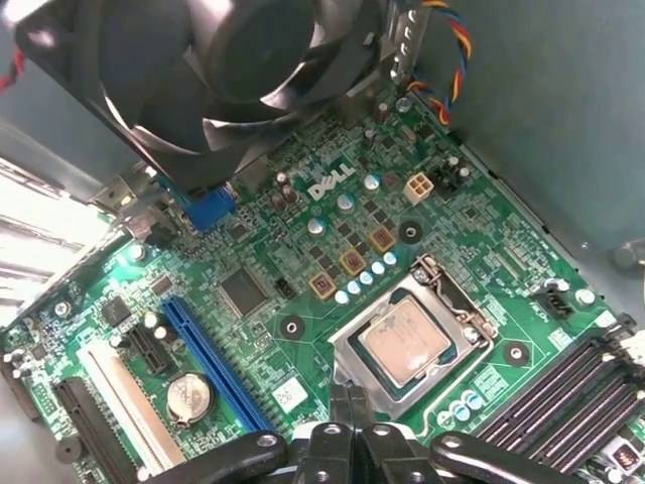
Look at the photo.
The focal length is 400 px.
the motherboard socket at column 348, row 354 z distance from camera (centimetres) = 17.6
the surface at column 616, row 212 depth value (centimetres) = 15.5
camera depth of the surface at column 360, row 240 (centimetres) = 19.3
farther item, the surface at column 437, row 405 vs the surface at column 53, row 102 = surface at column 437, row 405
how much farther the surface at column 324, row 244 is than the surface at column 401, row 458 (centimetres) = 10.5
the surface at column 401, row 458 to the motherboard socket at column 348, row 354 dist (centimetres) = 8.8
